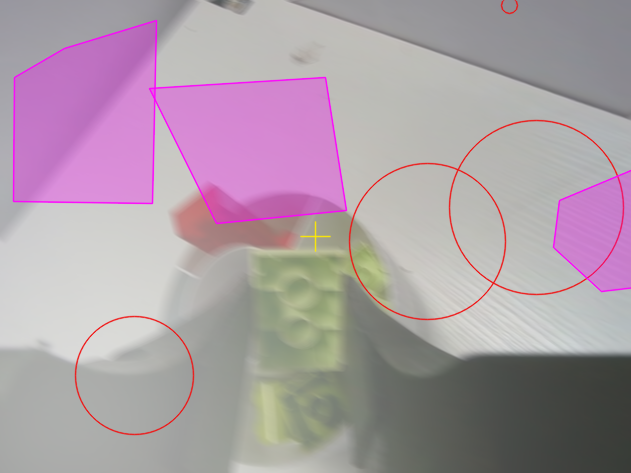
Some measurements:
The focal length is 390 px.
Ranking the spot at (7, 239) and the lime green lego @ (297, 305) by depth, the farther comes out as the spot at (7, 239).
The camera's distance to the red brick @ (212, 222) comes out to 21.4 cm.
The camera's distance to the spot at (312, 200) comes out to 22.5 cm.
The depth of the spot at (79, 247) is 47.3 cm.
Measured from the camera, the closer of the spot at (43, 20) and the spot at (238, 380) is the spot at (238, 380).
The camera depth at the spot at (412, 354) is 7.7 cm.
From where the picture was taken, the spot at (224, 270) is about 21.1 cm away.
